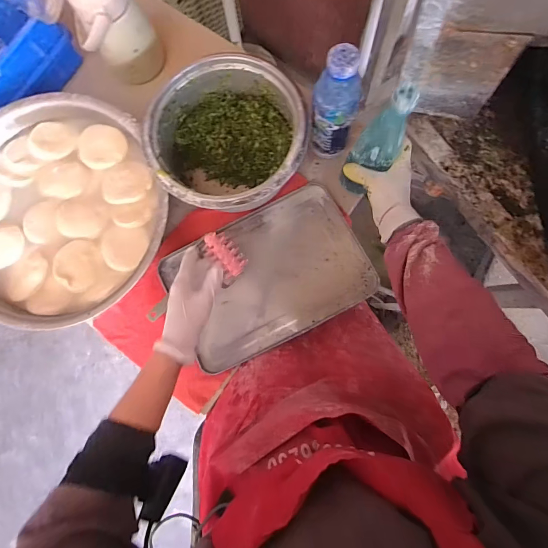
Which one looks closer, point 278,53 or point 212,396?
point 212,396

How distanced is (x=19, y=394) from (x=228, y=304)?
1370 millimetres

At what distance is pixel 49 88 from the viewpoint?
2.202 feet

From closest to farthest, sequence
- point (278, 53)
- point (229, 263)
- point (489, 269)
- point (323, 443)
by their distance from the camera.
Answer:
point (323, 443) → point (229, 263) → point (489, 269) → point (278, 53)

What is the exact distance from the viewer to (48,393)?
4.644 ft

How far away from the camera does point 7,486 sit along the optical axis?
1.395m

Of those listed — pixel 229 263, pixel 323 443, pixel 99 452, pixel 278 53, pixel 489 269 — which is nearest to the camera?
pixel 99 452

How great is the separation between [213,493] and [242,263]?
0.356 meters

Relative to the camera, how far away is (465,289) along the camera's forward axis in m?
0.378

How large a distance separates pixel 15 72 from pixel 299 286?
640 mm

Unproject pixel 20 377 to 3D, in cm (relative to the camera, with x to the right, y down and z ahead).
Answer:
(-109.4, 44.4, 142.3)

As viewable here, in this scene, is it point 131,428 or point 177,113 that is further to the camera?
point 177,113

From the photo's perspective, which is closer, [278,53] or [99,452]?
[99,452]

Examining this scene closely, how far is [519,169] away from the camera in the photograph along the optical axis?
49.3 centimetres

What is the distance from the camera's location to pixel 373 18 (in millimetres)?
937

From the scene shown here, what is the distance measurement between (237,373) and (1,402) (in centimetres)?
143.8

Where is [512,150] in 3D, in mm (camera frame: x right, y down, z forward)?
(360, -186, 497)

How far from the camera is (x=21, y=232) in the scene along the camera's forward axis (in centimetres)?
55.7

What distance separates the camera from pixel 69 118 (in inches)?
22.32

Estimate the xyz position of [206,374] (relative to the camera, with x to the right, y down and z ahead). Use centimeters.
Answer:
(-12.0, 18.0, 58.8)

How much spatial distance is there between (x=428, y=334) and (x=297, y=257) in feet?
0.897

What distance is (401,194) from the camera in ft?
1.557

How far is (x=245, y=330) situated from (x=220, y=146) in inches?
13.16
